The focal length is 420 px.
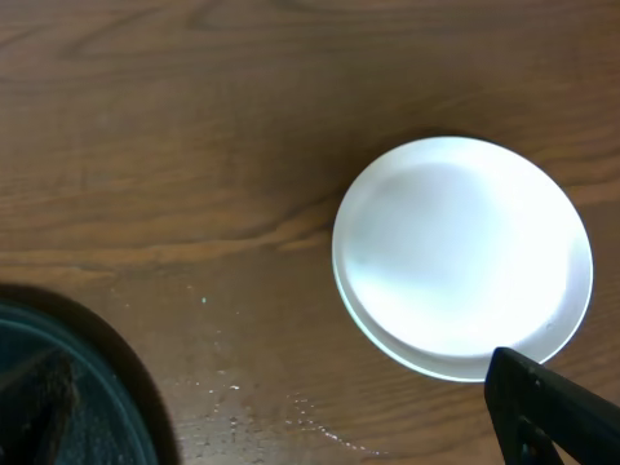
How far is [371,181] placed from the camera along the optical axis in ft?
1.156

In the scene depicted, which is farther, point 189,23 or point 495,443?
point 189,23

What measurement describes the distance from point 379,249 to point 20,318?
0.979 ft

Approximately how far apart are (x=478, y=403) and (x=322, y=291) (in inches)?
5.49

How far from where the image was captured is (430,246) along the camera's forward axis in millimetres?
349

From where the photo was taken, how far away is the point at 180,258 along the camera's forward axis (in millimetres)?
347

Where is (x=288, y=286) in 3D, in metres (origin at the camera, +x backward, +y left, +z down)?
(-0.342, 0.018, 0.044)

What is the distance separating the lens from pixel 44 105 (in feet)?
1.288

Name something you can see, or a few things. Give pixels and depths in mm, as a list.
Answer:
- plates (460, 256): 347 mm

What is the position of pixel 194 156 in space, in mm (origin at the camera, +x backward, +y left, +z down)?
(-378, 107, -70)

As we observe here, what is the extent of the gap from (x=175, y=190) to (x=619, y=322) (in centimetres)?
37.2

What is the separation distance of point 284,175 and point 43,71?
0.912ft

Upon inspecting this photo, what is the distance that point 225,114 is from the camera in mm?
392

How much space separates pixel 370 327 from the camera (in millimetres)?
318

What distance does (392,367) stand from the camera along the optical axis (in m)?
0.323

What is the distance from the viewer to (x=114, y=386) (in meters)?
0.307
